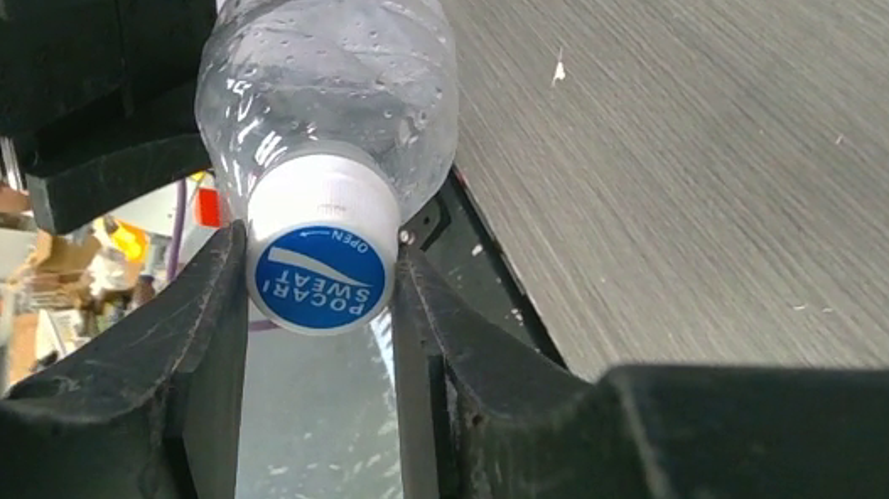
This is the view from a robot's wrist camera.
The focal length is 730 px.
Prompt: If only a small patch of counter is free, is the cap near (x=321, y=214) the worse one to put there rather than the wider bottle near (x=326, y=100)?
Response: No

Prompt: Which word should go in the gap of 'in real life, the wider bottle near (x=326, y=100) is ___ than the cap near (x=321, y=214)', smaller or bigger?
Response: Bigger

